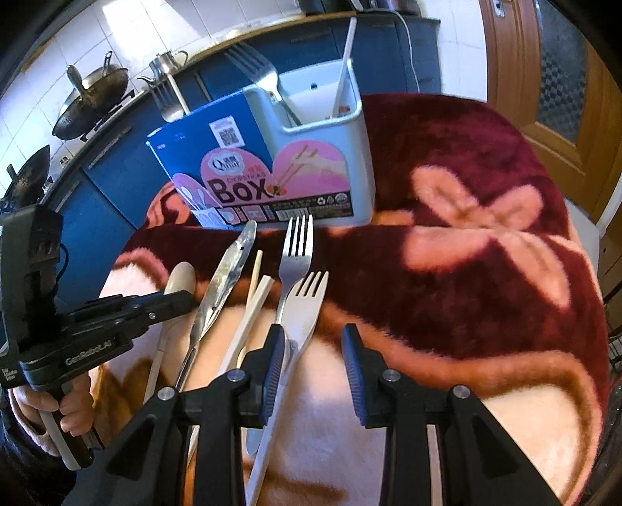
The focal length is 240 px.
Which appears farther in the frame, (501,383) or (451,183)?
(451,183)

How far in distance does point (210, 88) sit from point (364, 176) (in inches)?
22.96

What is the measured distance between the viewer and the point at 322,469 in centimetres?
9.6

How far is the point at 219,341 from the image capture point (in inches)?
6.19

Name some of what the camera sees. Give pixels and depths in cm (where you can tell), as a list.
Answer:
- white plastic fork [307, 308]: 14.7 cm
- wooden door [544, 78]
- blanket [467, 273]: 13.1 cm

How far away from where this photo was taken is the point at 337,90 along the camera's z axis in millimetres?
142

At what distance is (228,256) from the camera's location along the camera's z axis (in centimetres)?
18.7

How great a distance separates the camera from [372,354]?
9.5 cm

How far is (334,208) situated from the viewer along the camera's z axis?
0.176m

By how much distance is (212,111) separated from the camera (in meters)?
0.121

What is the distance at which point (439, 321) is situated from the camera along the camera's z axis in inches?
4.81

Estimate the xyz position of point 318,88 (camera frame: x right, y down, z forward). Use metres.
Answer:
(0.006, -0.142, 0.147)

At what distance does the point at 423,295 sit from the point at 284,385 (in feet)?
0.323

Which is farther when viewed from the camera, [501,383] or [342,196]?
[342,196]

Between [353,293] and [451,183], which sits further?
[451,183]

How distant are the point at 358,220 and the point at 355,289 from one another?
0.062m

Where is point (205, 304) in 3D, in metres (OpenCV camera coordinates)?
(-0.081, 0.027, 0.170)

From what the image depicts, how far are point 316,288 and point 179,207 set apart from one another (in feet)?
0.878
